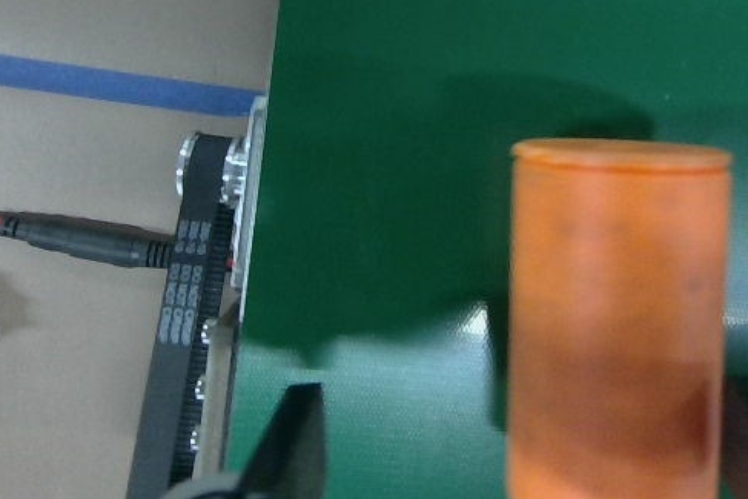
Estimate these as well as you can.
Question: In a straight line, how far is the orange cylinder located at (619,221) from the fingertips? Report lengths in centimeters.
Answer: about 5.1 centimeters

